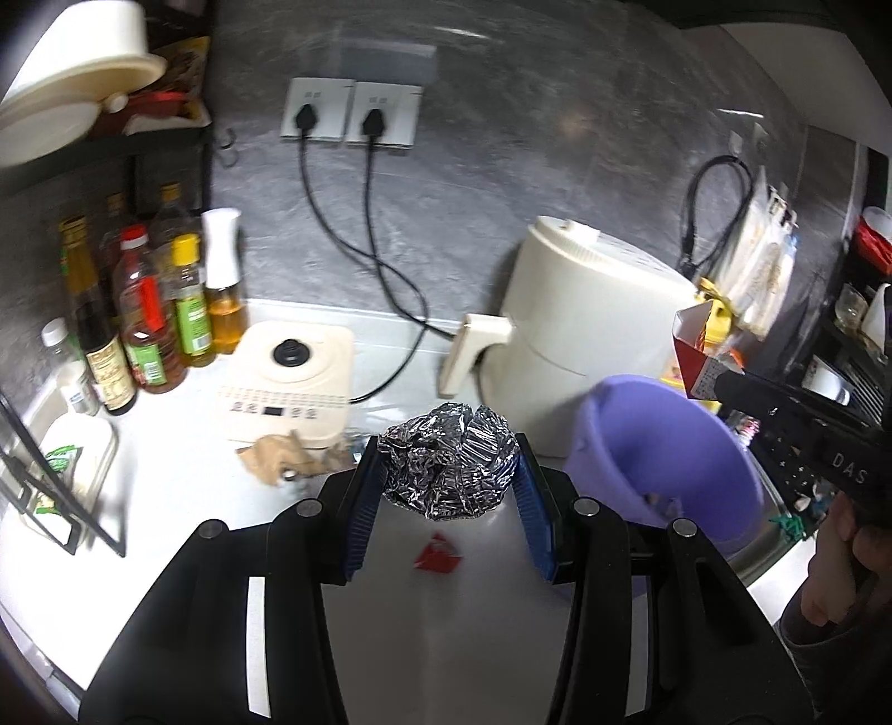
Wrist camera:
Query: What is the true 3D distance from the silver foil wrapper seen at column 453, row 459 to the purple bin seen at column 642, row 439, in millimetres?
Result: 300 mm.
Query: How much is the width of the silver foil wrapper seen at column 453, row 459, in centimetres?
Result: 4.3 cm.
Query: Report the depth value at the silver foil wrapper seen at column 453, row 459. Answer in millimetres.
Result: 104 mm.
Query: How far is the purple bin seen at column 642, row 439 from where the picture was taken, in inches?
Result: 12.4 in.
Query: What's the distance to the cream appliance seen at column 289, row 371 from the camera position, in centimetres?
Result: 40.3 cm.
